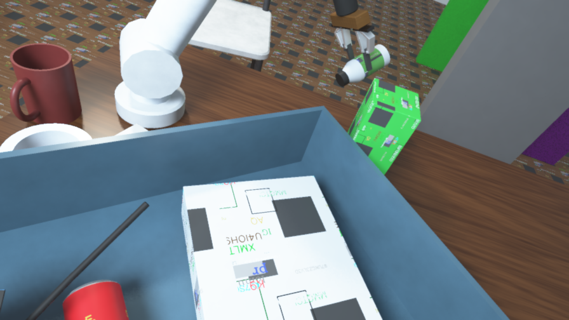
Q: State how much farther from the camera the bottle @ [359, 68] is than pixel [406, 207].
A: about 25.3 centimetres
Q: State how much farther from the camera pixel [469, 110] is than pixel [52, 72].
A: about 105.5 centimetres
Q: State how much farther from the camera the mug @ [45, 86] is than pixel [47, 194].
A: about 9.0 centimetres
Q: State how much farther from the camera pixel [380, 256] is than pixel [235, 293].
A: about 13.0 centimetres
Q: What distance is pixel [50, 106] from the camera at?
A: about 50.9 centimetres
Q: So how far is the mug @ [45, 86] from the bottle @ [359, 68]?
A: about 53.2 centimetres
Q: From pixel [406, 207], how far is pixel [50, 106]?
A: about 52.4 centimetres
